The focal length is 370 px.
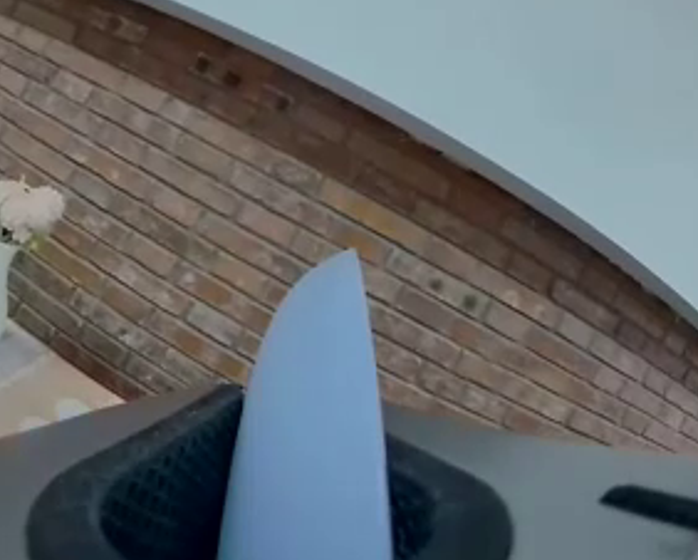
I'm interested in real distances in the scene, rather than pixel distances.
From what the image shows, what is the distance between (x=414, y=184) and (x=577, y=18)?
489 millimetres

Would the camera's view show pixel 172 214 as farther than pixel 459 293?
No

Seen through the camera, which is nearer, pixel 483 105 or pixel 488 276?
pixel 483 105

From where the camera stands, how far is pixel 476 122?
0.63m

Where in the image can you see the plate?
[308,489]

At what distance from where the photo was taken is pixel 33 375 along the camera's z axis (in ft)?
1.61

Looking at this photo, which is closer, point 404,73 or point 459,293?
point 404,73

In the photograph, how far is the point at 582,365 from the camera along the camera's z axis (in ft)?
2.99

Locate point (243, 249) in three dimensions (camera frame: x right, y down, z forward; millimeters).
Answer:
(-212, -60, 741)

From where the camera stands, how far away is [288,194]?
73.7 centimetres

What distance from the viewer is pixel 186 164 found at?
2.277ft

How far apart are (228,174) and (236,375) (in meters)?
0.43

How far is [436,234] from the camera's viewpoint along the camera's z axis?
2.617ft

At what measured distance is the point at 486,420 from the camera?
888mm

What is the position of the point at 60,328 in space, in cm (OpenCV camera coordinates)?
(-65.0, 14.0, 70.9)

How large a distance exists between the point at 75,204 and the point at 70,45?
0.40 metres

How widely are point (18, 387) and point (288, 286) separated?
20.78 inches

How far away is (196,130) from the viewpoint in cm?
68.5
